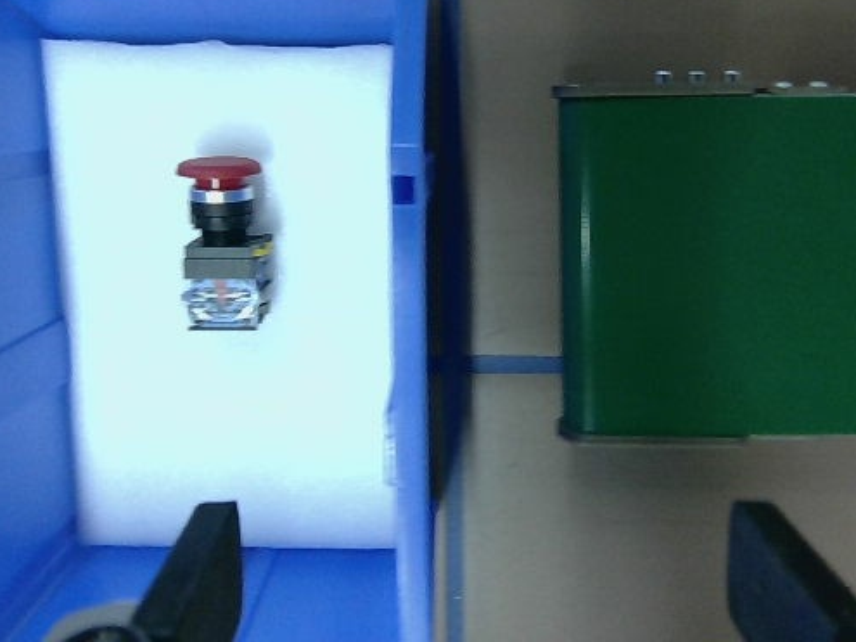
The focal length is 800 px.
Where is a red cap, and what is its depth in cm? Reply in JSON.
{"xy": [223, 170], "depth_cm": 37.3}
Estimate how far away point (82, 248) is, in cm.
39.2
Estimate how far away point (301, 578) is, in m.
0.39
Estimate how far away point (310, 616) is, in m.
0.36
